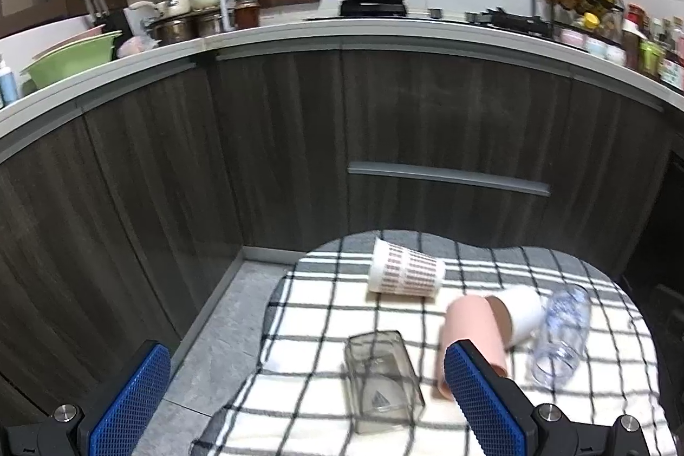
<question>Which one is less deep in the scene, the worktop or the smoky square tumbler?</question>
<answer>the smoky square tumbler</answer>
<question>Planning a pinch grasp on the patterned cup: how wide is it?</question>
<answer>60 mm</answer>
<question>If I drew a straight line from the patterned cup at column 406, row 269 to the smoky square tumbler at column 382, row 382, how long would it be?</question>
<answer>146 mm</answer>
